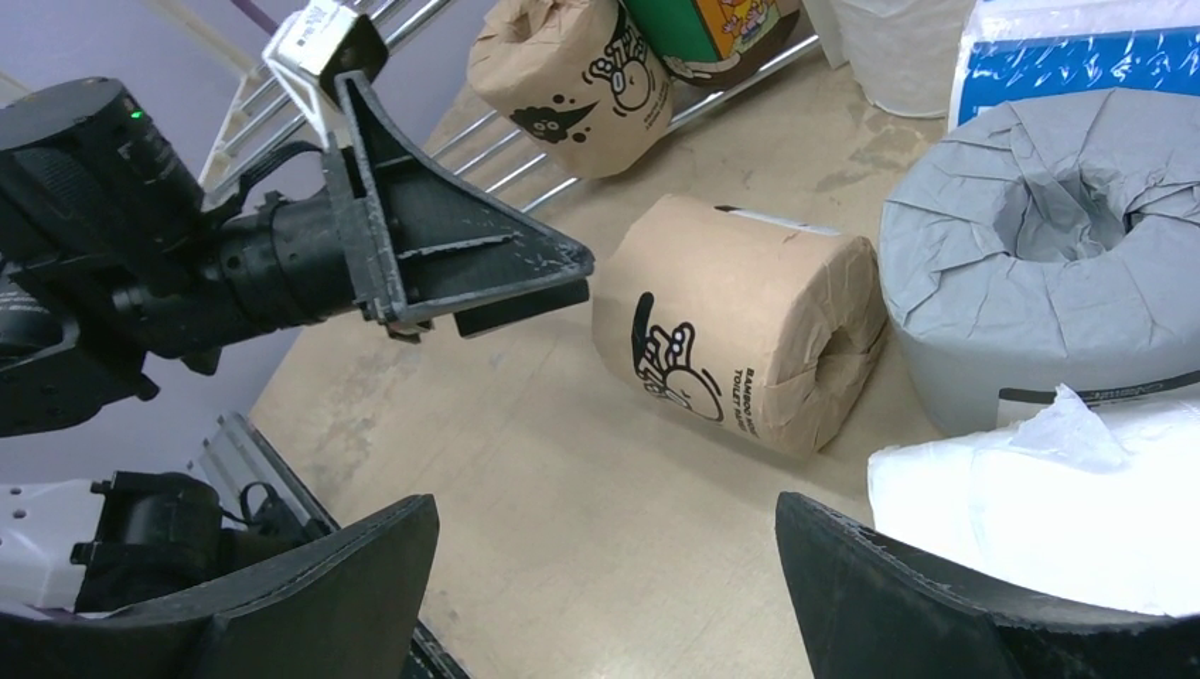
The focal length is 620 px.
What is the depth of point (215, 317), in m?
0.27
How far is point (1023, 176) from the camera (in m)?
0.20
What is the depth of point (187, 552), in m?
0.40
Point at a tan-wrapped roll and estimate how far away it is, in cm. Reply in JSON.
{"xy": [563, 71], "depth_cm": 38.8}
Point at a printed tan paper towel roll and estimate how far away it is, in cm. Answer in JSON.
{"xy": [739, 296], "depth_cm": 26.0}
